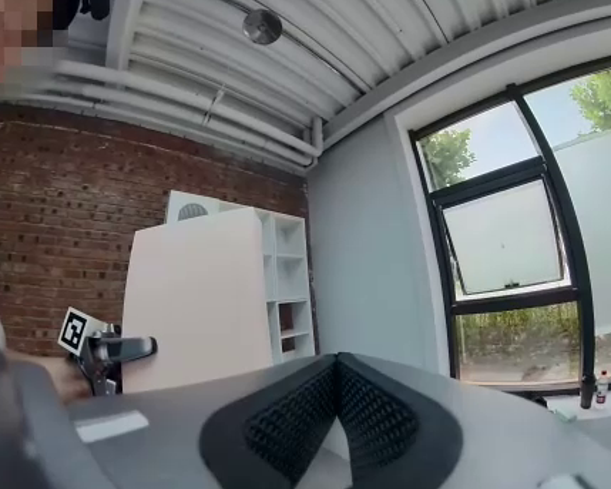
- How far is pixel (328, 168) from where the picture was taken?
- Pixel (328, 168) sits about 2078 mm away.
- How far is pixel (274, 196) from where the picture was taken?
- Pixel (274, 196) sits about 2013 mm away.
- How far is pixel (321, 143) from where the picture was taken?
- Pixel (321, 143) sits about 1869 mm away.
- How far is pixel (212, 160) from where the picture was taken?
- Pixel (212, 160) sits about 1697 mm away.
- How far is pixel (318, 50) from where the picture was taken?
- Pixel (318, 50) sits about 1233 mm away.
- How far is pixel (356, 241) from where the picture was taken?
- Pixel (356, 241) sits about 1703 mm away.
